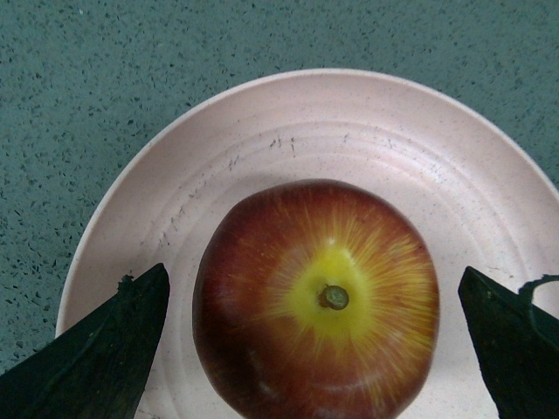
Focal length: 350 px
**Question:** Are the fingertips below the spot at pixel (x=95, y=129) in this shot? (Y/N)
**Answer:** Y.

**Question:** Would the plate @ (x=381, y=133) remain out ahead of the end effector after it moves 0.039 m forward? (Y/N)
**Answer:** Y

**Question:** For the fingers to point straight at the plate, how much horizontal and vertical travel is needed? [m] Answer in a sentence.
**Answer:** The horizontal and vertical correction to target the plate is 0.041 m to the right and 0.016 m up.

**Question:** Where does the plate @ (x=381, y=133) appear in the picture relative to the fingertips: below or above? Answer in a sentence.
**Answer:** The plate @ (x=381, y=133) appears above the fingertips in the picture.

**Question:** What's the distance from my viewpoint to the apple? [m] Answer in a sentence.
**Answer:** The camera is separated from the apple by 0.088 m.

